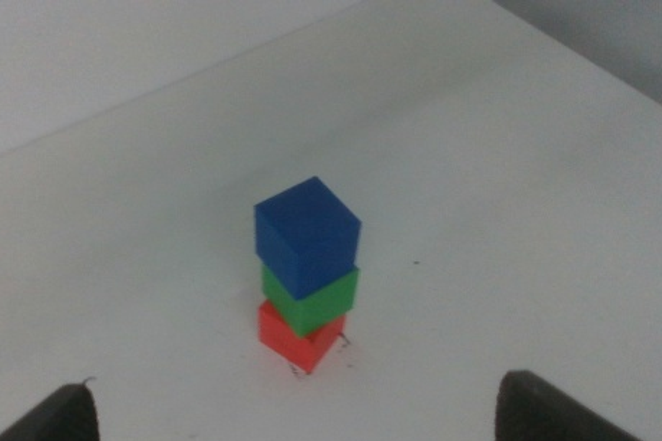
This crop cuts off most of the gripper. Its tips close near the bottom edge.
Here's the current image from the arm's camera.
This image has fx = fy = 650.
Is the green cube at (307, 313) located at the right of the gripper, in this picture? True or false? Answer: True
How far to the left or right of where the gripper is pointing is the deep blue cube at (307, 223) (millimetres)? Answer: Right: 16 mm
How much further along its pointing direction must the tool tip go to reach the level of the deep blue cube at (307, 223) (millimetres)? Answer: Approximately 294 mm
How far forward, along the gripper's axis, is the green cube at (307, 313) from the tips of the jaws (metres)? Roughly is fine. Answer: Approximately 0.31 m
